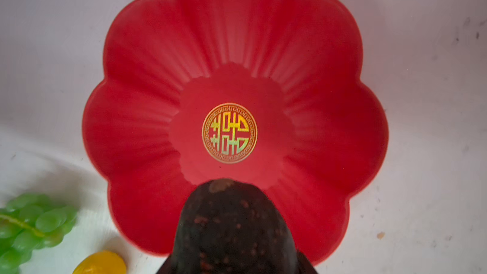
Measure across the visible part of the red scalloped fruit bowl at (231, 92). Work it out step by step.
Physical size ≈ 25.0 cm
Opposite edges: (86, 104), (385, 120)
Size in pixels = √((385 − 86)² + (120 − 104)²) = 299 px
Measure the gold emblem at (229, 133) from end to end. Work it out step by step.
Physical size ≈ 6.0 cm
Opposite edges: (202, 133), (257, 133)
Size in pixels = 257 − 202 = 55 px
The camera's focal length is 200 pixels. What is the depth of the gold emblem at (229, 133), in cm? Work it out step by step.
Distance from the camera = focal length × physical size / size in pixels = 200 × 6.0 / 55 = 21.8 cm
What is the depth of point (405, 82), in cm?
19.4
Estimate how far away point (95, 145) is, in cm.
19.0
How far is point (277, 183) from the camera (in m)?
0.215
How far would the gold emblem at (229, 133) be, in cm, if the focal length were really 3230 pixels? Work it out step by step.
Distance from the camera = focal length × physical size / size in pixels = 3230 × 6.0 / 55 = 352.4 cm
